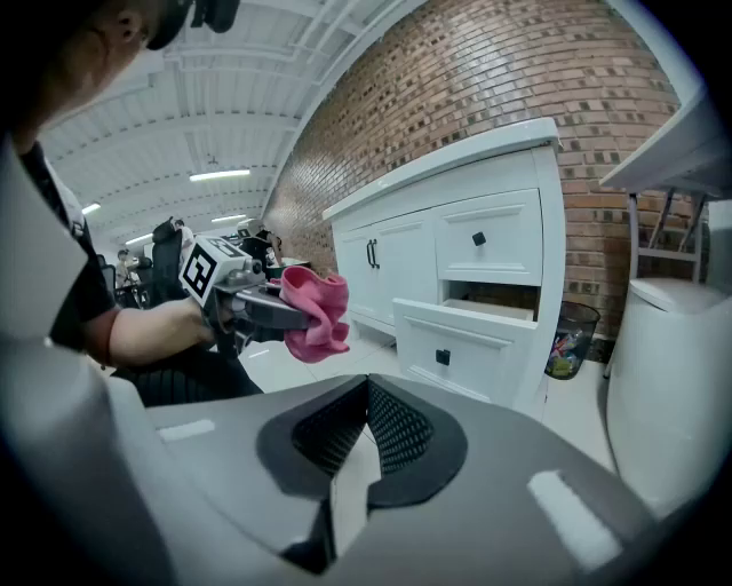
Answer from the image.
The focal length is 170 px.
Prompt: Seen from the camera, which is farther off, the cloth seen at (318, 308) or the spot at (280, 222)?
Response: Out of the cloth seen at (318, 308) and the spot at (280, 222), the one further from the camera is the spot at (280, 222).

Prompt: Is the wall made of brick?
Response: Yes, it's brick.

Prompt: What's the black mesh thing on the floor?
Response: A wastebasket.

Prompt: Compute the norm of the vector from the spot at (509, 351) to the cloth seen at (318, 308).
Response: The distance separating the spot at (509, 351) and the cloth seen at (318, 308) is roughly 11.4 inches.

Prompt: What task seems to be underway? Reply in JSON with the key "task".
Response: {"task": "putting a cloth into an open drawer"}

